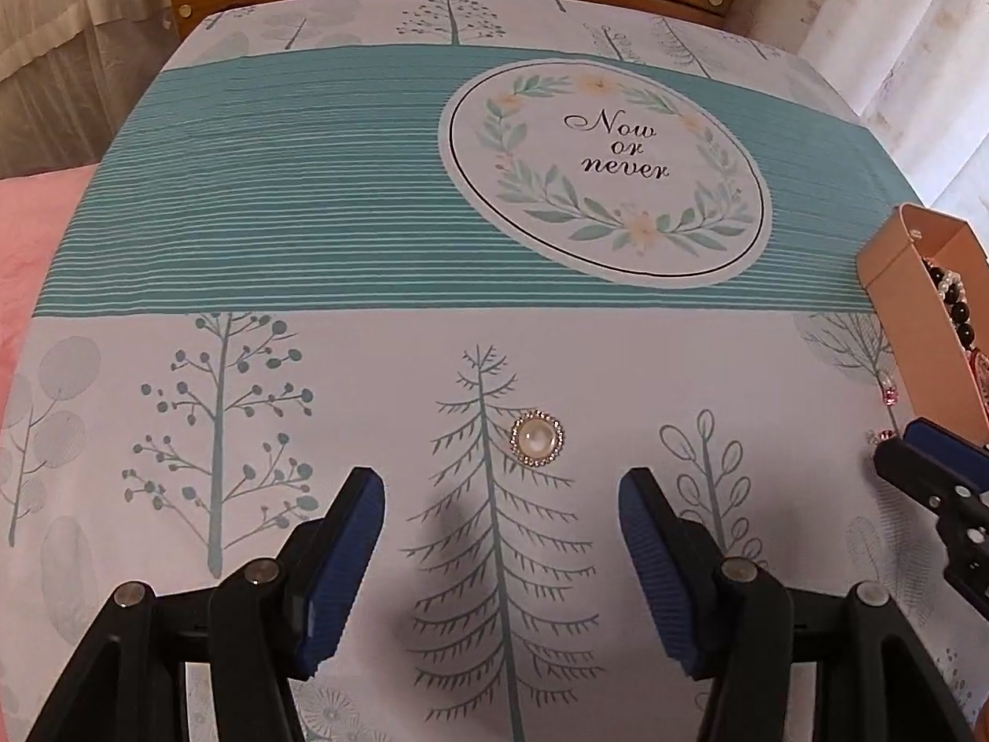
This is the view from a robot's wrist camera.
Say the depth of the round pearl brooch @ 538,441. 187 millimeters
Say the depth of the pink box @ 902,275. 224 millimeters
Check whether the width of the round pearl brooch @ 538,441 is under 60 millimeters. Return a boolean. True
